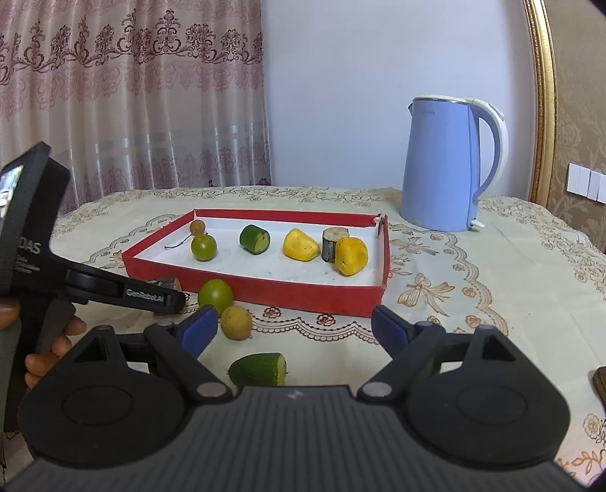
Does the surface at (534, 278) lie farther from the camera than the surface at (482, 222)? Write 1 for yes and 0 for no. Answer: 0
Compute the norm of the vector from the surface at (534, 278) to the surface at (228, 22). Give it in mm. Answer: 1493 mm
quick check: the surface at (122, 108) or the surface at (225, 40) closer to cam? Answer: The surface at (122, 108)
